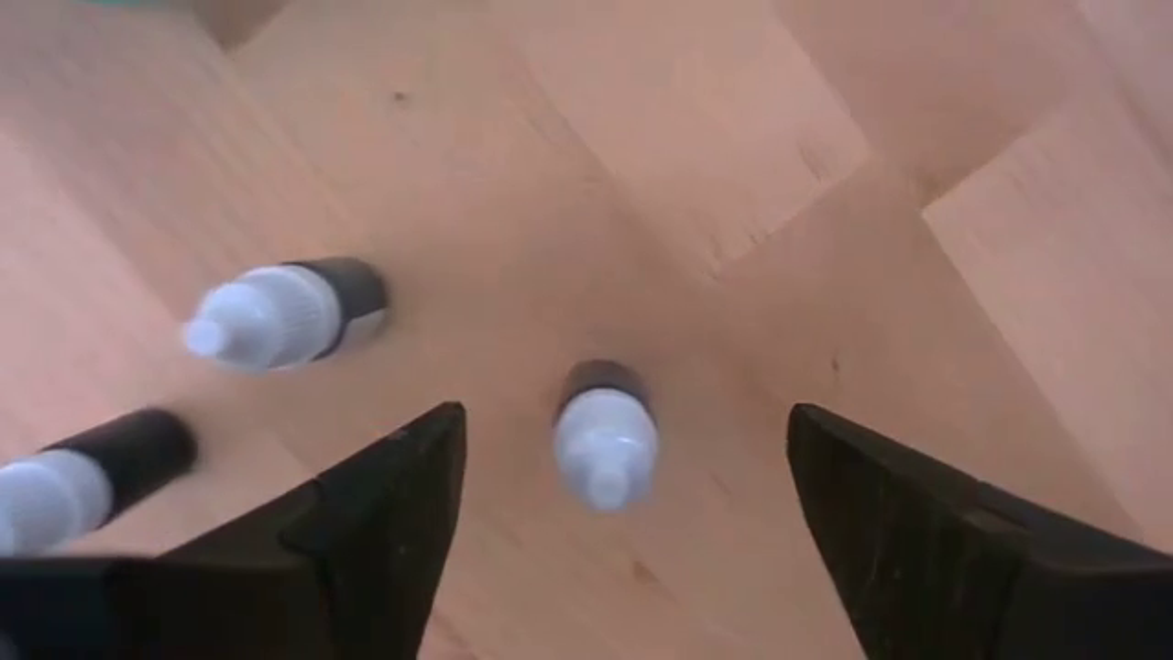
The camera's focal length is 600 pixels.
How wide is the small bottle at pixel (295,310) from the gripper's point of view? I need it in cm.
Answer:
1.7 centimetres
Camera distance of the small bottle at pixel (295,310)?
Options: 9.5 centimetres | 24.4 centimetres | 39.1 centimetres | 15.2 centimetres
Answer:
9.5 centimetres
